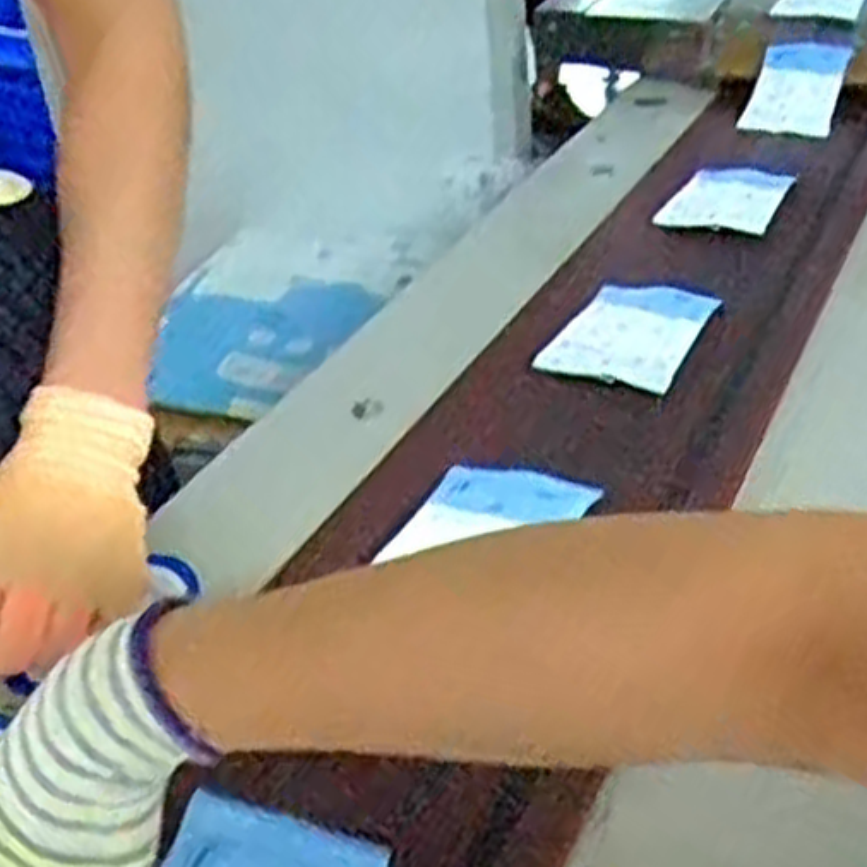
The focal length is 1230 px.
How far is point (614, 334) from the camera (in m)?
0.79
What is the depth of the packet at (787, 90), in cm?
118.5
